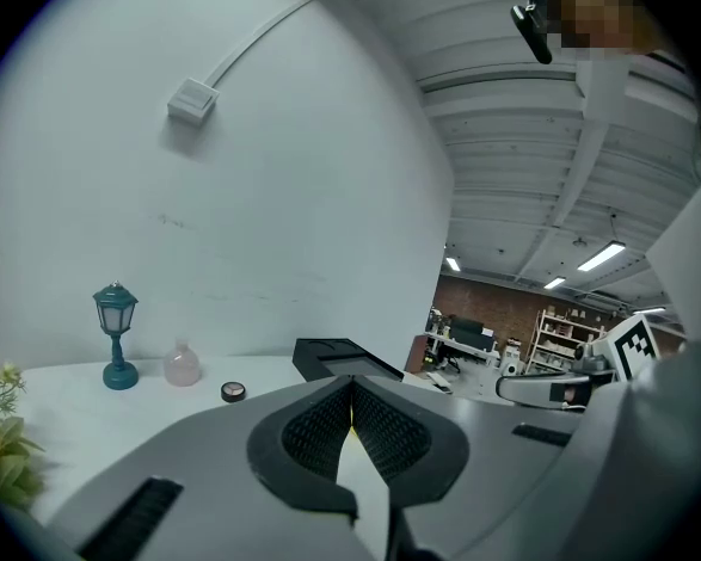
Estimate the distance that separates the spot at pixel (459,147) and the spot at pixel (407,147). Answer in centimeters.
roughly 105.5 cm
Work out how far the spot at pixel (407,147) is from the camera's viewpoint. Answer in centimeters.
roughly 90.4 cm
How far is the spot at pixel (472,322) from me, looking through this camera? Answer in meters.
roughly 3.034 m
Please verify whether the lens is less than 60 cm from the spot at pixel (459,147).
no
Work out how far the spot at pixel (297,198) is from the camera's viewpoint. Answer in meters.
roughly 0.498 m
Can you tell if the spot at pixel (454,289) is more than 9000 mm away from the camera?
no
